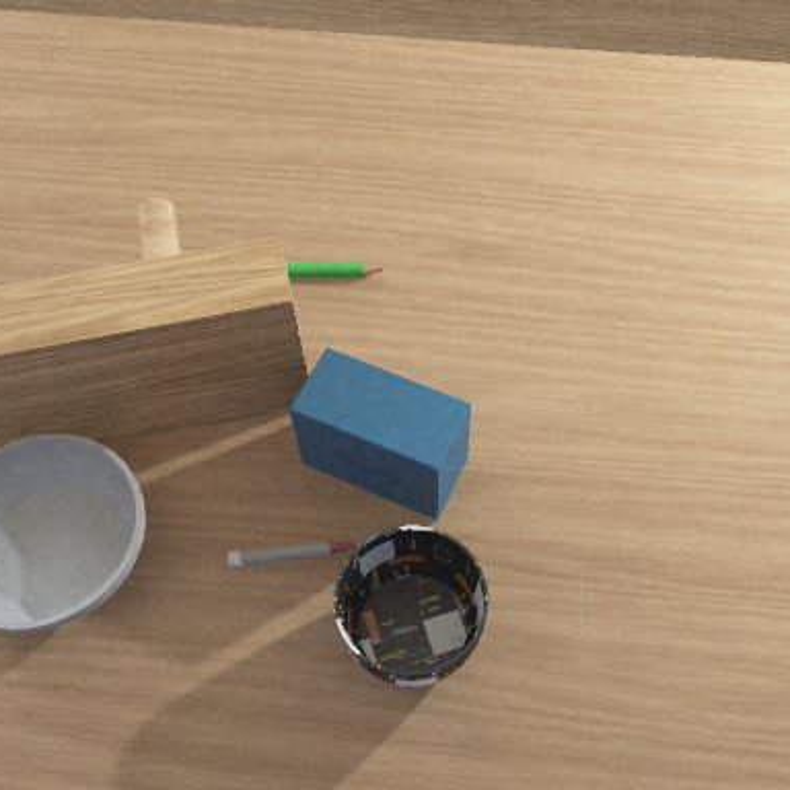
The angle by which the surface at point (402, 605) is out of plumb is 90 deg.
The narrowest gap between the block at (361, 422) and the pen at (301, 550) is 0.035 metres.
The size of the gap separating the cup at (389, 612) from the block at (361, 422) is 0.031 metres.
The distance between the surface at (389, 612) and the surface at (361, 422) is 0.120 metres.
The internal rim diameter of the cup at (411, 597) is 0.084 metres.
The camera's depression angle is 60 deg.
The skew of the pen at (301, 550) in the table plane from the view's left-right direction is 6 deg.
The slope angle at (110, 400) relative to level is 90 deg.
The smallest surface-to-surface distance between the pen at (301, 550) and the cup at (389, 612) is 0.027 metres.
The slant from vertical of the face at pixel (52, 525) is 90 deg.
